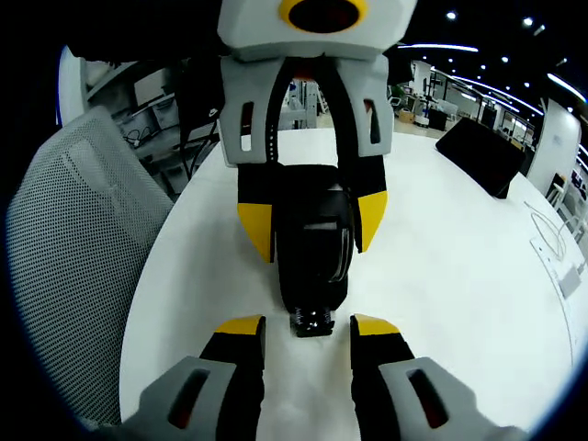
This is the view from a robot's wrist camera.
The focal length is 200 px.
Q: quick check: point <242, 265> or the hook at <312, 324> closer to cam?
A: hook at <312, 324>
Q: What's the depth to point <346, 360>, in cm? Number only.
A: 10.5
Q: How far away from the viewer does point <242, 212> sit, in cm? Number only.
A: 11.1
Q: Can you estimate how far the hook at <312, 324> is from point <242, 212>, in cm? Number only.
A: 8.2
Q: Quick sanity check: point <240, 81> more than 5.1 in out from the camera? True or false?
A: false
